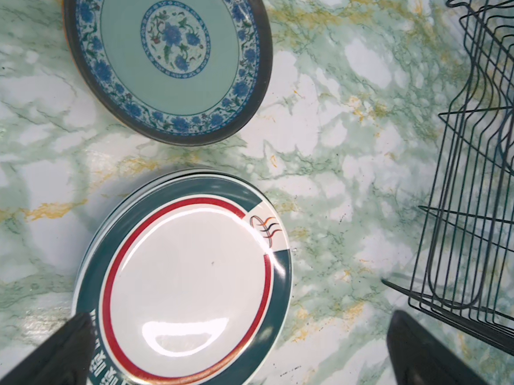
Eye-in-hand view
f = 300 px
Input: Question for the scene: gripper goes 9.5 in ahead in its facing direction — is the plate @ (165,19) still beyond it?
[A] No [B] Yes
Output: A
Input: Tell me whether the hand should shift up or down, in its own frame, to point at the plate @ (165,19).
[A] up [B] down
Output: A
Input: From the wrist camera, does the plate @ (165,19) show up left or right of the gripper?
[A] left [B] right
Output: A
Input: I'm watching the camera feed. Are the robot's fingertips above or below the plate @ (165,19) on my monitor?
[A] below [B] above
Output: A
